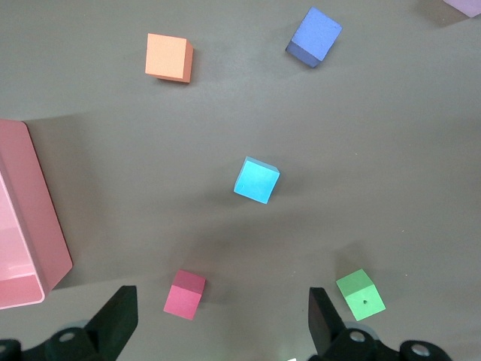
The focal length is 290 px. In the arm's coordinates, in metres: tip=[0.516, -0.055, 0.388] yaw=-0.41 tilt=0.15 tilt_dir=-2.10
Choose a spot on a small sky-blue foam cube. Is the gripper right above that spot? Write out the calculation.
Small sky-blue foam cube: pixel (258, 177)
Where the gripper would land: (240, 173)
Gap right in the image ≈ 0.030 m
Gap up in the image ≈ -0.007 m
Image right, in the arm's axes = (cos(yaw), sin(yaw)) = (cos(-0.41), sin(-0.41)) = (0.917, -0.399)
Image up, in the arm's axes = (-sin(yaw), cos(yaw)) = (0.399, 0.917)
Move = gap right × image right + gap up × image up = 0.030 × (0.917, -0.399) + (-0.007) × (0.399, 0.917) = (0.025, -0.018) m
New position = tip + move = (0.516, -0.055) + (0.025, -0.018) = (0.541, -0.073) m
Length of the move = √(0.025² + (-0.018)²) = 0.031 m
Lined up (within 0.02 m)? 0.031 ≥ 0.02, so no
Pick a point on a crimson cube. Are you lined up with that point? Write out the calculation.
Crimson cube: pixel (188, 286)
Where the gripper would land: (240, 173)
Gap right in the image ≈ -0.105 m
Gap up in the image ≈ -0.220 m
Image right, in the arm's axes = (cos(yaw), sin(yaw)) = (cos(-0.41), sin(-0.41)) = (0.917, -0.399)
Image up, in the arm's axes = (-sin(yaw), cos(yaw)) = (0.399, 0.917)
Move = gap right × image right + gap up × image up = -0.105 × (0.917, -0.399) + (-0.220) × (0.399, 0.917) = (-0.184, -0.160) m
New position = tip + move = (0.516, -0.055) + (-0.184, -0.160) = (0.332, -0.215) m
Length of the move = √((-0.184)² + (-0.160)²) = 0.244 m
Lined up (within 0.02 m)? 0.244 ≥ 0.02, so no
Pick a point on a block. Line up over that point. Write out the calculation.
Block: pixel (318, 31)
Where the gripper would land: (240, 173)
Gap right in the image ≈ 0.125 m
Gap up in the image ≈ 0.219 m
Image right, in the arm's axes = (cos(yaw), sin(yaw)) = (cos(-0.41), sin(-0.41)) = (0.917, -0.399)
Image up, in the arm's axes = (-sin(yaw), cos(yaw)) = (0.399, 0.917)
Move = gap right × image right + gap up × image up = 0.125 × (0.917, -0.399) + 0.219 × (0.399, 0.917) = (0.202, 0.151) m
New position = tip + move = (0.516, -0.055) + (0.202, 0.151) = (0.718, 0.096) m
Length of the move = √(0.202² + 0.151²) = 0.252 m
Lined up before the move (within 0.02 m)? 0.252 ≥ 0.02, so no
